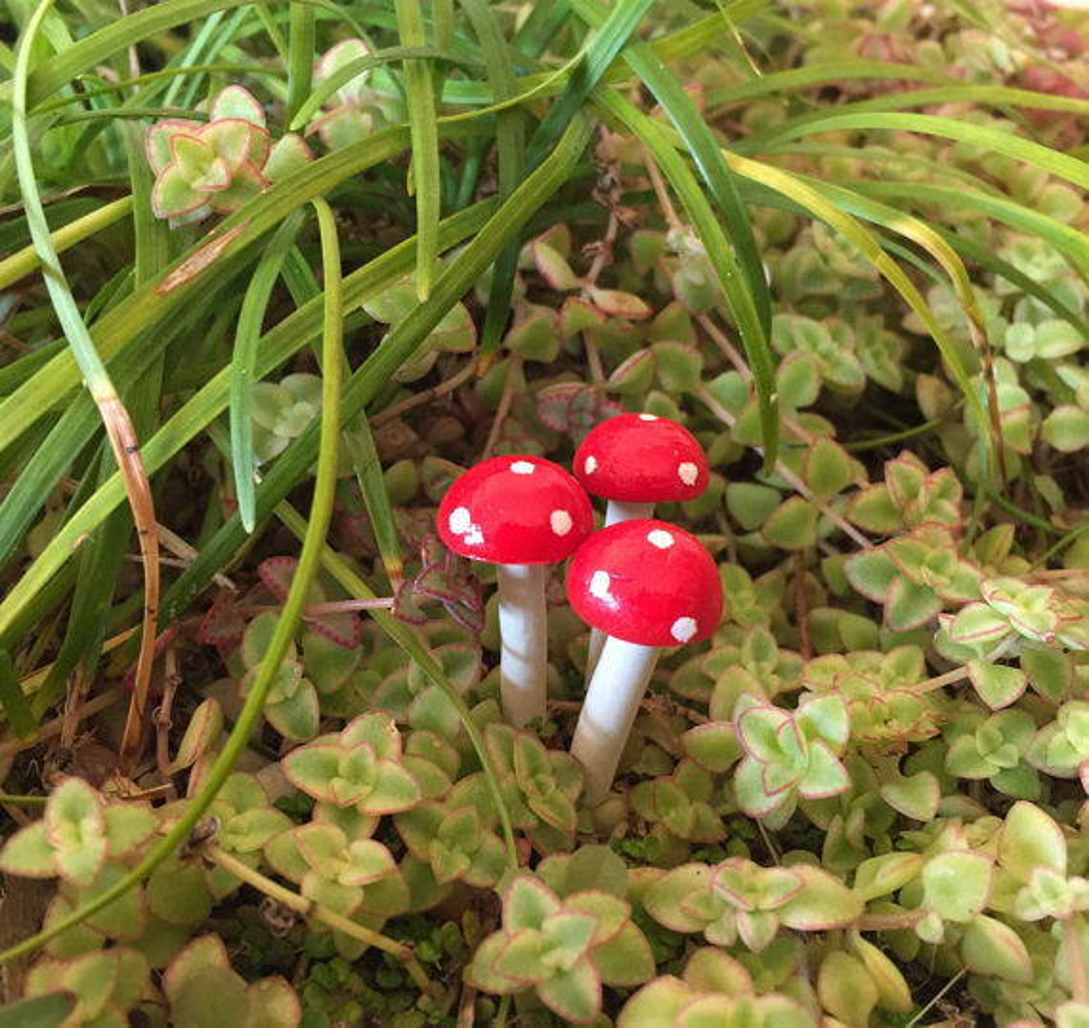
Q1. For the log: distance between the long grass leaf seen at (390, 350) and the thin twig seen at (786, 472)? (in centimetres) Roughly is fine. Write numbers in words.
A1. seven centimetres

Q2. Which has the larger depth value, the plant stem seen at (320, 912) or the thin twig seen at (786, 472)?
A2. the thin twig

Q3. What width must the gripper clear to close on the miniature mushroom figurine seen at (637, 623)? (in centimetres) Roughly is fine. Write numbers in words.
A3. two centimetres

